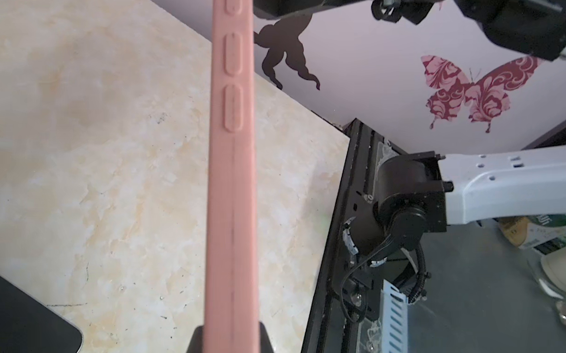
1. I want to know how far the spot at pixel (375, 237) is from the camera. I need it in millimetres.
The camera is 431mm from the spot at pixel (375, 237).
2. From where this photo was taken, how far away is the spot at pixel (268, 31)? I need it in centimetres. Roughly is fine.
It's roughly 66cm from the lens.
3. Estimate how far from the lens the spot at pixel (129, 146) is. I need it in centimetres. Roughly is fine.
38cm or so.
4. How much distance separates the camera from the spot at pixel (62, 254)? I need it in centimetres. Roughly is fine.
The depth is 27cm.
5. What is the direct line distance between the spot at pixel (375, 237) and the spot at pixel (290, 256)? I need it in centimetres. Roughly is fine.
roughly 11cm
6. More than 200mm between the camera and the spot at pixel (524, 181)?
Yep.
